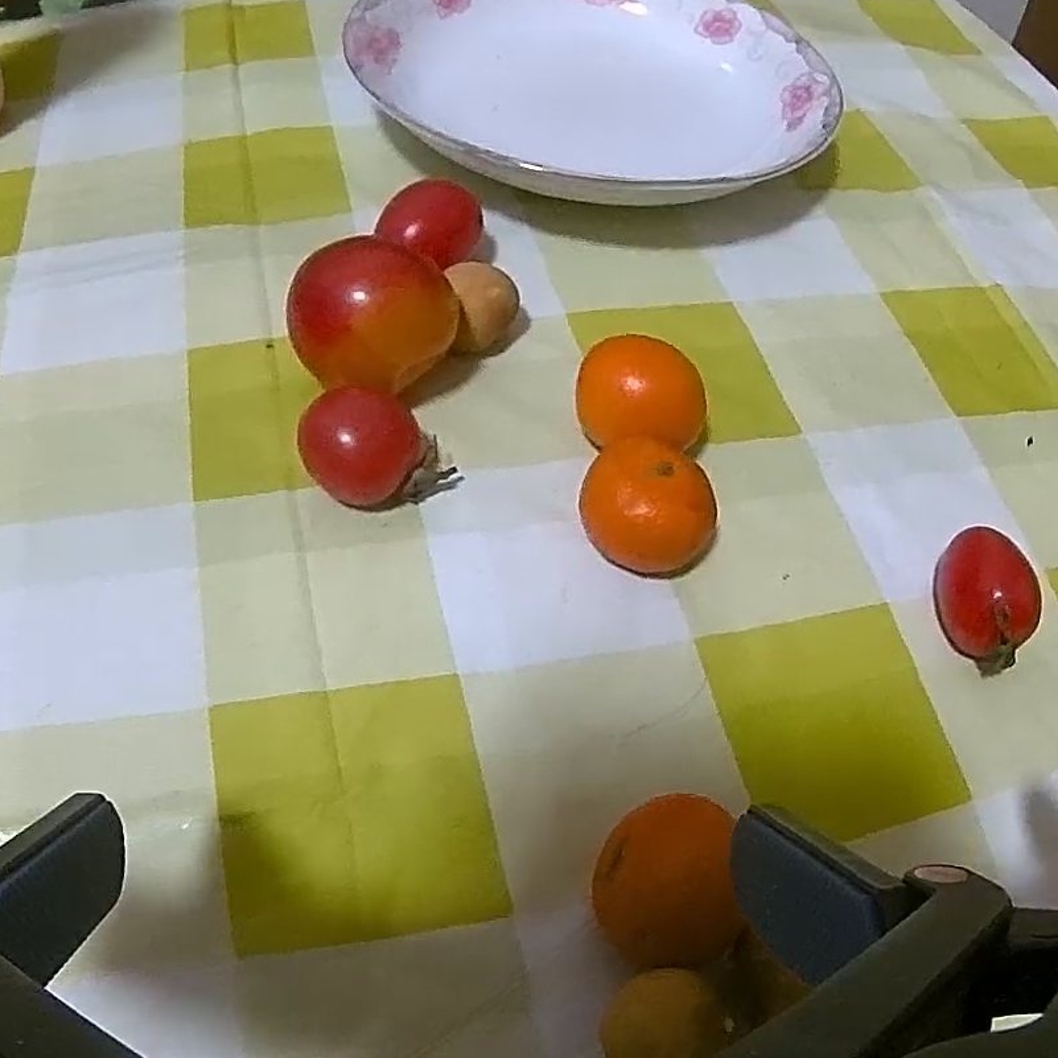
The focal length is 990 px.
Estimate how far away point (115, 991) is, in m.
0.174
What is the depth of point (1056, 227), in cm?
32.6
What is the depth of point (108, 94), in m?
0.347
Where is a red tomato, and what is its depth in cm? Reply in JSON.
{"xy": [432, 215], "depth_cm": 27.2}
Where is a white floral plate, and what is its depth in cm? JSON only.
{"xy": [556, 73], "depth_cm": 35.1}
